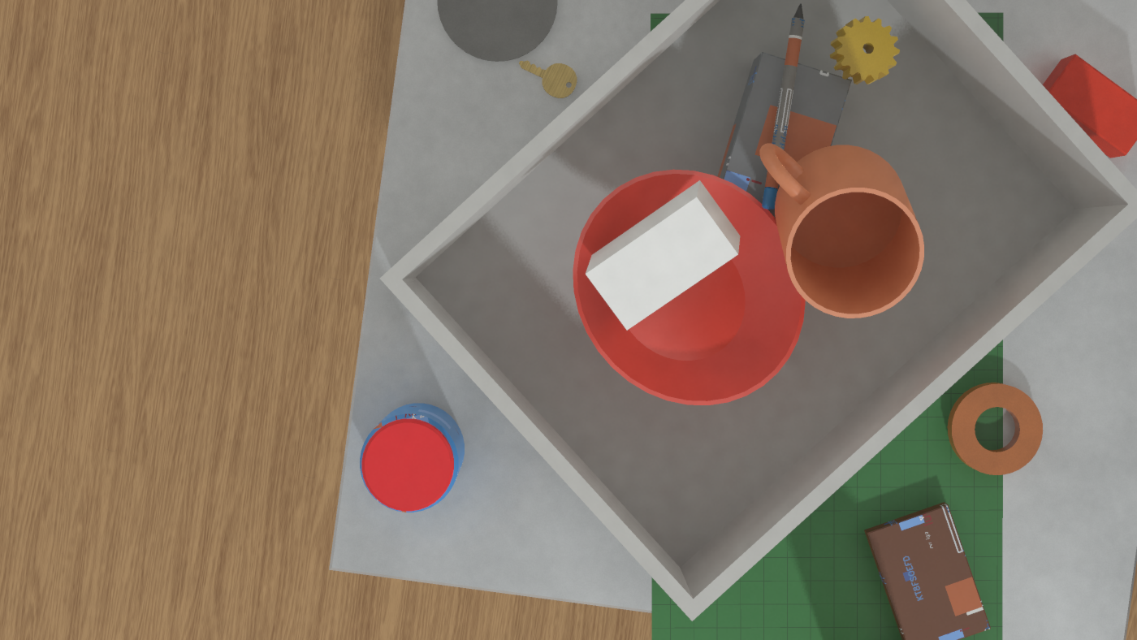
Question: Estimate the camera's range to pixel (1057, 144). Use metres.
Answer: 1.71 m

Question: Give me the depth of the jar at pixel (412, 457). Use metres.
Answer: 1.68 m

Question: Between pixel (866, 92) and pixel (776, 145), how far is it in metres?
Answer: 0.17 m

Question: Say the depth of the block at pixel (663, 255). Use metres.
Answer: 1.65 m

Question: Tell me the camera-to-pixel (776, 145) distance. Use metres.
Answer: 1.68 m

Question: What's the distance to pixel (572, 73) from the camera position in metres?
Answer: 1.82 m

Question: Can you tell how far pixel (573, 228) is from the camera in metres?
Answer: 1.83 m

